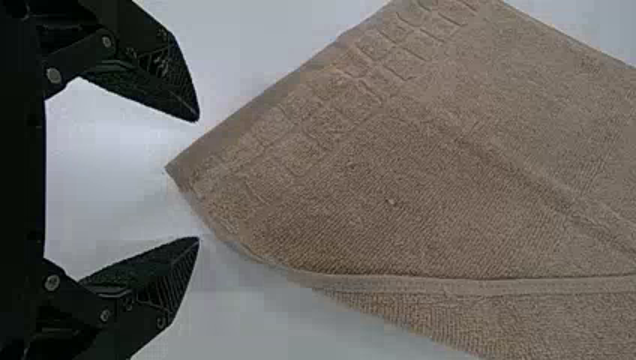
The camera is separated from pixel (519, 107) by 0.26 m.
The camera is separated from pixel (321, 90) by 0.25 m.
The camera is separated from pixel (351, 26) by 0.29 m.
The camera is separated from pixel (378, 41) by 0.28 m.
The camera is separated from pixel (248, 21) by 0.28 m.
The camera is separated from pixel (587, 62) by 0.29 m.
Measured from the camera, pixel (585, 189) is 0.23 m away.
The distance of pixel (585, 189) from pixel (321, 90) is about 0.20 m.
